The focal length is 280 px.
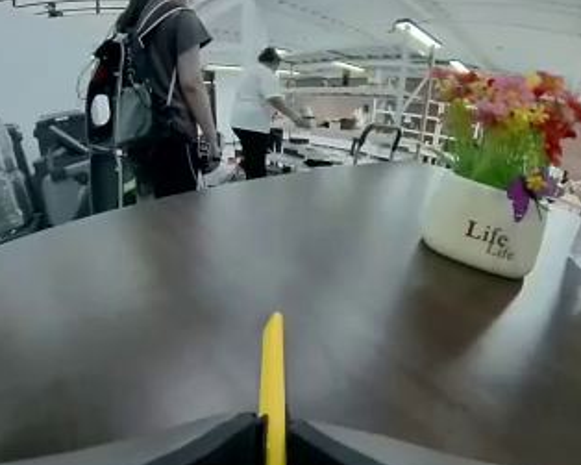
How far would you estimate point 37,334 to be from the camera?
0.135 m

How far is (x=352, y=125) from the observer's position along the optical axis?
10.037 ft

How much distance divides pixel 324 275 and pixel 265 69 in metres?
2.645

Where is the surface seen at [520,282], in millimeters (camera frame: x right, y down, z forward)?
(233, 42, 237)

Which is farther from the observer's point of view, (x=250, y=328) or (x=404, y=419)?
(x=250, y=328)

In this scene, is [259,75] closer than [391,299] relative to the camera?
No

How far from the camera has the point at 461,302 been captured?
0.652ft

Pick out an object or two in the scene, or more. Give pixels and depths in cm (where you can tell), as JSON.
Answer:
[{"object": "utility knife", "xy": [271, 386]}, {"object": "table", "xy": [154, 312], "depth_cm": 16.8}]

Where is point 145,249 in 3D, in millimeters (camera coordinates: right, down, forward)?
(-136, 13, 245)

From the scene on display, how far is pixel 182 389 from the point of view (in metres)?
0.117

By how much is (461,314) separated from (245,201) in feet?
0.971

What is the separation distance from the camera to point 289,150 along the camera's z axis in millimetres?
3844

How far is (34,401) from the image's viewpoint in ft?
0.308

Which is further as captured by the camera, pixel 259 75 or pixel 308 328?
pixel 259 75

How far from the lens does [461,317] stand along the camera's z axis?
0.182m

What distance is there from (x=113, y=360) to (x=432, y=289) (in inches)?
9.19

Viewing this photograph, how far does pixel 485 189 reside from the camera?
219 millimetres

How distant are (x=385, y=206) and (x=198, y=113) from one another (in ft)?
3.156
